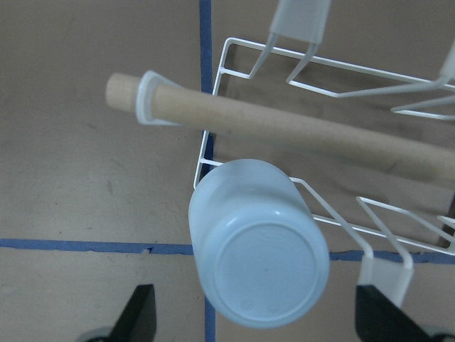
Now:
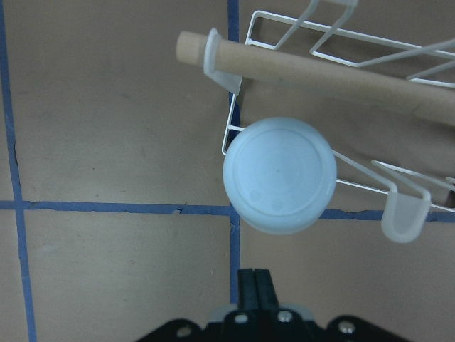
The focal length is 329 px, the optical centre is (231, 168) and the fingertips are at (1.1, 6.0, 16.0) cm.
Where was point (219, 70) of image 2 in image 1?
[159, 119]
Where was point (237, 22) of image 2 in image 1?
[210, 49]
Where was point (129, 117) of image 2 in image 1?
[95, 148]
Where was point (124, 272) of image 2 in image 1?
[89, 317]
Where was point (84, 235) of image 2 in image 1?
[45, 276]
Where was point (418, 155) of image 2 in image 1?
[406, 191]
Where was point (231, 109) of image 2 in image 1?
[203, 142]
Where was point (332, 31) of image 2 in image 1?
[307, 60]
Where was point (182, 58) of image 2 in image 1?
[113, 105]
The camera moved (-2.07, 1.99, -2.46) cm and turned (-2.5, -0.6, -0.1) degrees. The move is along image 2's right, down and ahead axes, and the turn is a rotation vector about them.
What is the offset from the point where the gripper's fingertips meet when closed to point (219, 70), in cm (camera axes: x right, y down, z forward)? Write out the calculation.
In image 1: (159, 119)
Lens distortion: small
Without the rotation = (159, 119) rotated by (2.5, 0.6, 0.1) degrees = (162, 104)
Shift in x = 162 − 219 = -57 px
Pixels from centre = 162 − 231 = -69 px
Depth = (focal length × move right − pixels from centre × move ahead) ÷ shift = (329 × (-2.07) − (-69) × (-2.46)) ÷ (-57) = (-681.03 − 169.74) ÷ (-57) = -850.77 ÷ (-57) = 14.9 cm
Right of the camera = (x − centre x) × depth ÷ focal length = (219 − 231) × 14.9 ÷ 329 = -0.5 cm
Down from the camera = (y − centre y) × depth ÷ focal length = (70 − 168) × 14.9 ÷ 329 = -4.4 cm
From the fingertips = (right, down, depth) − fingertips = (-0.5, -4.4, 14.9) − (1.1, 6.0, 16.0) = (-1.6, -10.4, -1.1) cm
Between the fingers? no
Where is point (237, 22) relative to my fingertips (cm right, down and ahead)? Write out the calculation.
In image 1: (210, 49)
Lens distortion: small
Without the rotation = (210, 49) rotated by (2.5, 0.6, 0.1) degrees = (213, 33)
Shift in x = 213 − 237 = -24 px
Pixels from centre = 213 − 231 = -18 px
Depth = (focal length × move right − pixels from centre × move ahead) ÷ shift = (329 × (-2.07) − (-18) × (-2.46)) ÷ (-24) = (-681.03 − 44.28) ÷ (-24) = -725.31 ÷ (-24) = 30.2 cm
Right of the camera = (x − centre x) × depth ÷ focal length = (237 − 231) × 30.2 ÷ 329 = 0.6 cm
Down from the camera = (y − centre y) × depth ÷ focal length = (22 − 168) × 30.2 ÷ 329 = -13.4 cm
From the fingertips = (right, down, depth) − fingertips = (0.6, -13.4, 30.2) − (1.1, 6.0, 16.0) = (-0.5, -19.4, 14.2) cm
Between the fingers? no
